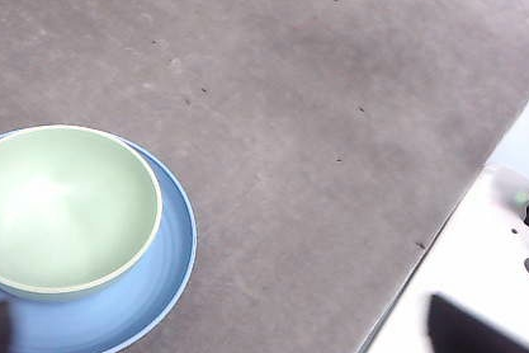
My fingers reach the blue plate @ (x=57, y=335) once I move 4.3 inches left, 6.6 inches down and 8.6 inches forward.
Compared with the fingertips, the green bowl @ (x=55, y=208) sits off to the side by 5.2 inches left.
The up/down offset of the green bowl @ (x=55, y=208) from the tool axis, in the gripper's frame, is 4.5 inches down.
